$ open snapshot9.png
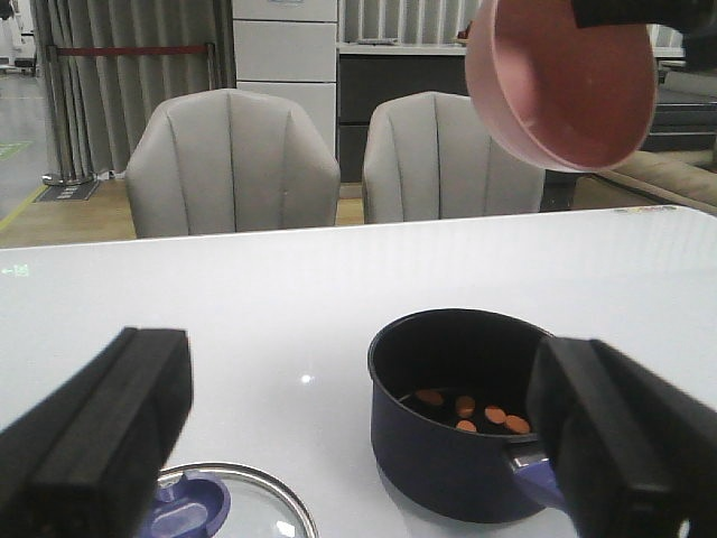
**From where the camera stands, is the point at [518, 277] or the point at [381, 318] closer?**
The point at [381, 318]

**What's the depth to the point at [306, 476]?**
About 43.0 cm

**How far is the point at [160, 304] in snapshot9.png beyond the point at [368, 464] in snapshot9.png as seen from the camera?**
About 23.5 cm

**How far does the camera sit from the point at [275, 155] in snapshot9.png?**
About 135.0 cm

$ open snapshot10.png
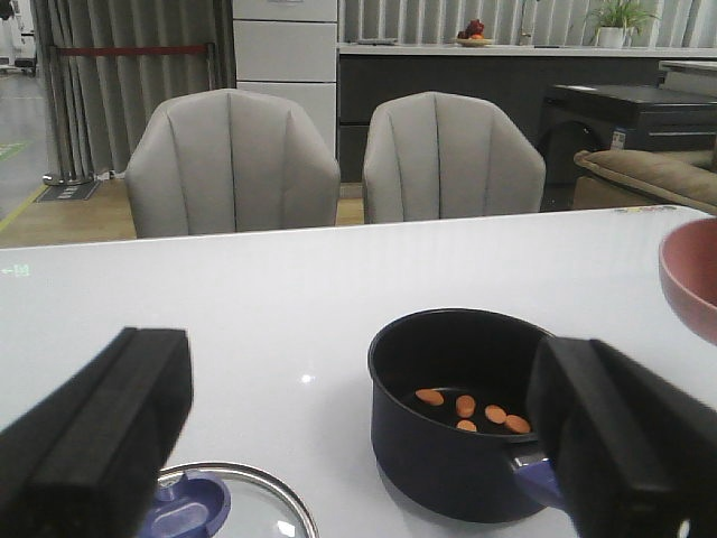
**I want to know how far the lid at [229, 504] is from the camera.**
About 33.7 cm

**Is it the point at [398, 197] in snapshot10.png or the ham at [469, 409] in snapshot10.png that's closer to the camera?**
The ham at [469, 409] in snapshot10.png

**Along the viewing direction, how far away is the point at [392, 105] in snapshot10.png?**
About 141.9 cm

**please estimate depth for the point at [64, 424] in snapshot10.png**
About 7.7 cm

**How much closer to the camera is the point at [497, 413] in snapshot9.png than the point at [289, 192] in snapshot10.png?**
86.1 cm

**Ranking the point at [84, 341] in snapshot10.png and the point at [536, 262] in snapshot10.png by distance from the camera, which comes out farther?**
The point at [536, 262] in snapshot10.png

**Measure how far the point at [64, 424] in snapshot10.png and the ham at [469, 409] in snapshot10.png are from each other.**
About 46.3 cm

